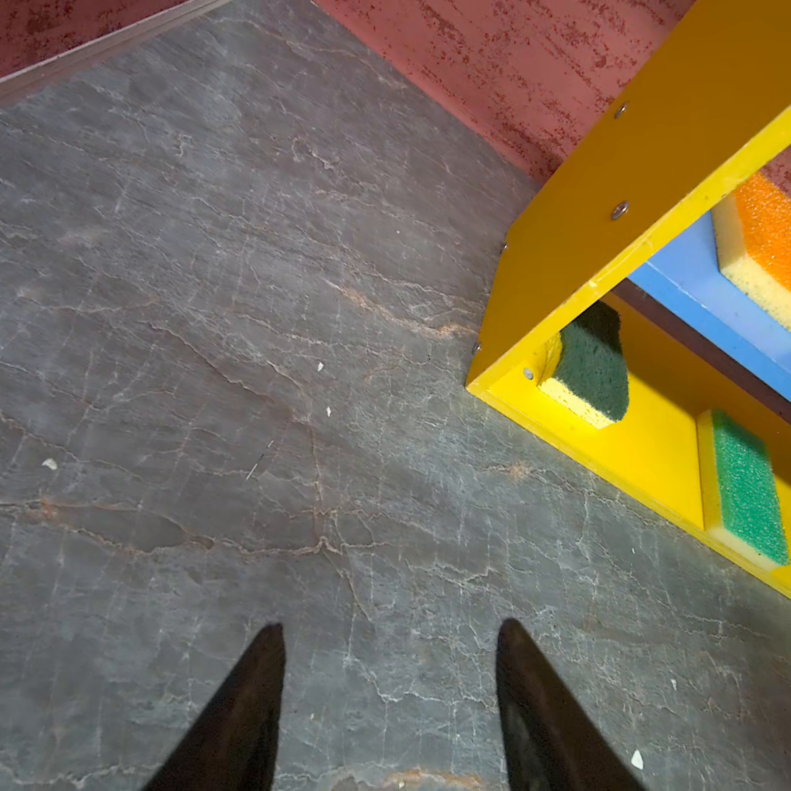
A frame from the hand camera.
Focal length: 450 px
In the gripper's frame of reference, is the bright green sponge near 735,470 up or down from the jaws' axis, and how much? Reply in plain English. The gripper's vertical error to the bright green sponge near 735,470, expressed in its own frame, is 14.0 centimeters down.
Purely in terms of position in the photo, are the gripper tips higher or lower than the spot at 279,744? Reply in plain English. The gripper tips are higher in the photo.
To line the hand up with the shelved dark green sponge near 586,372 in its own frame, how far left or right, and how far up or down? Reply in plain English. The alignment correction needed for the shelved dark green sponge near 586,372 in the gripper's own frame is 15.5 centimeters to the right and 5.4 centimeters down.
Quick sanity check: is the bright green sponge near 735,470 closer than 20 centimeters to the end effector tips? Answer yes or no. no
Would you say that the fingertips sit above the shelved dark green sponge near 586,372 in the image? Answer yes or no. No.
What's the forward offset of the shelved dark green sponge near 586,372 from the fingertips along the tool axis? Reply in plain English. In the pointing direction, the distance still to close between the jaws and the shelved dark green sponge near 586,372 is 25.1 centimeters.
